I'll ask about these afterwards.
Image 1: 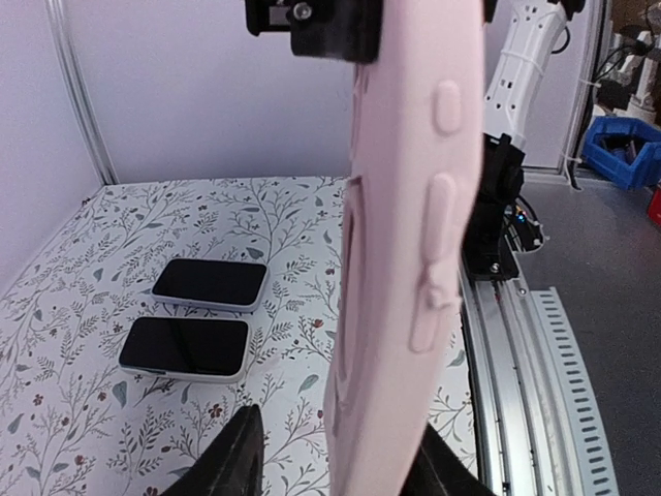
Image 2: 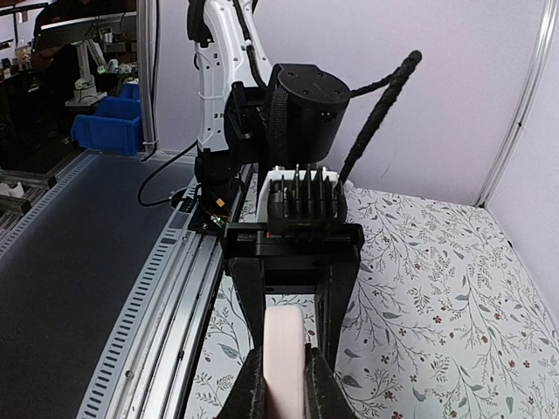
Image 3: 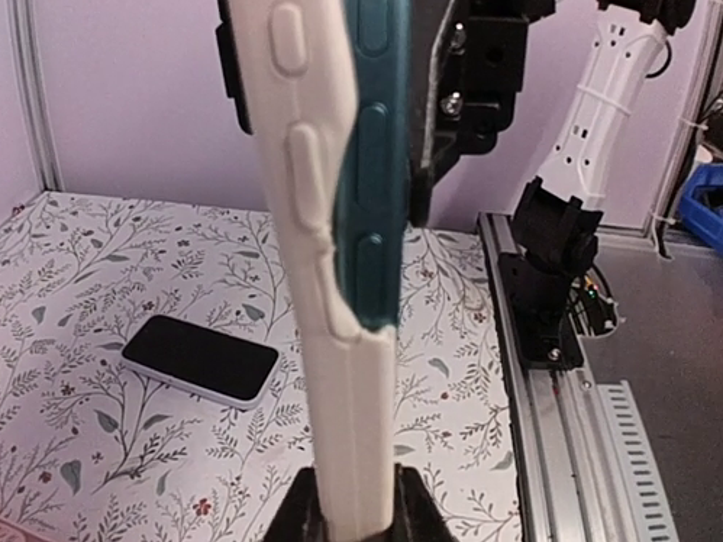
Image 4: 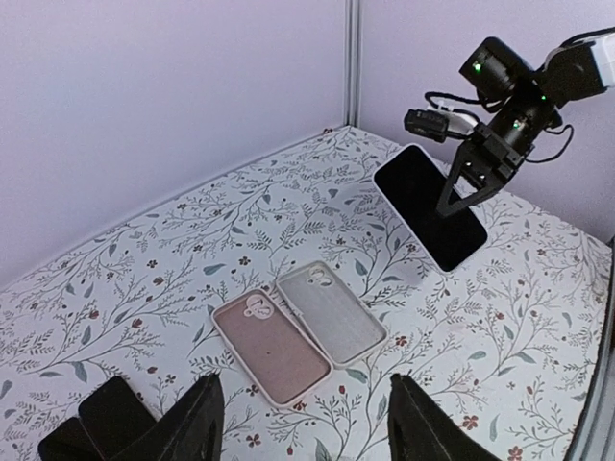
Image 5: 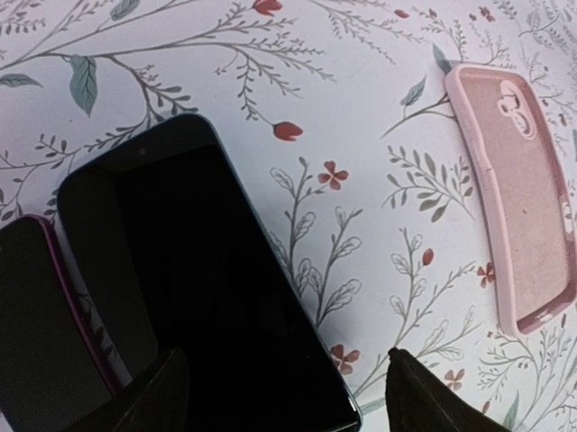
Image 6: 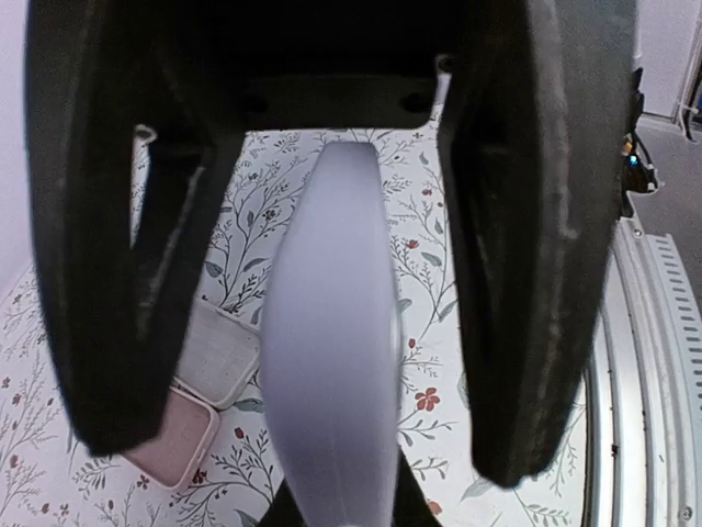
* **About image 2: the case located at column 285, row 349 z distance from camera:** 8.0 cm.
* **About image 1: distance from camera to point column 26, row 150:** 48.9 cm.
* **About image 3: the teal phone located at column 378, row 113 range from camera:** 4.7 cm.
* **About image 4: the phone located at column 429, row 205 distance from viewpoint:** 35.9 cm.
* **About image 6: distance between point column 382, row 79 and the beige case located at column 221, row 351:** 27.4 cm.
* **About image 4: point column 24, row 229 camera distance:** 41.2 cm.
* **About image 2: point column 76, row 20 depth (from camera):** 59.8 cm.
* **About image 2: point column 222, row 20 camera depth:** 31.7 cm.
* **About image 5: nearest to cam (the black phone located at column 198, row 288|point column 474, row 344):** The black phone located at column 198, row 288.
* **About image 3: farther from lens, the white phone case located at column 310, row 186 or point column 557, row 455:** Point column 557, row 455.
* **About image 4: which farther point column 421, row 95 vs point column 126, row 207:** Point column 421, row 95.
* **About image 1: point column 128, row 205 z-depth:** 61.1 cm.
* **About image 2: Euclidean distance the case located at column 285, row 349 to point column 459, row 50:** 79.5 cm.
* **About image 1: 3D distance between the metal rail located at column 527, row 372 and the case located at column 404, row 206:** 34.8 cm.
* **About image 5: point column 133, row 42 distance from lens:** 12.1 cm.
